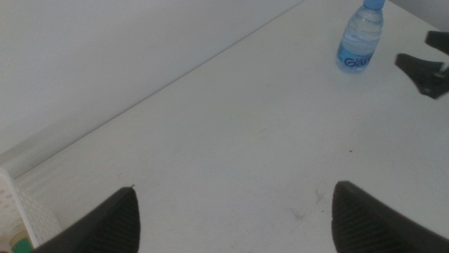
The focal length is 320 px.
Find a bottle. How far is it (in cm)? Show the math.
Location: (360, 38)
Edges: (345, 29), (378, 41)
Size in pixels = sqrt((378 - 345)**2 + (41 - 29)**2) = 35 px
Physical size ~ 6.2 cm
Distance from the camera = focal length * physical size / size in pixels = 320 * 6.2 / 35 = 56.7 cm
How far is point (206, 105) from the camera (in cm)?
64.9
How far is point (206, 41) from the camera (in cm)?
66.2
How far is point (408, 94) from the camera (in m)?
0.618
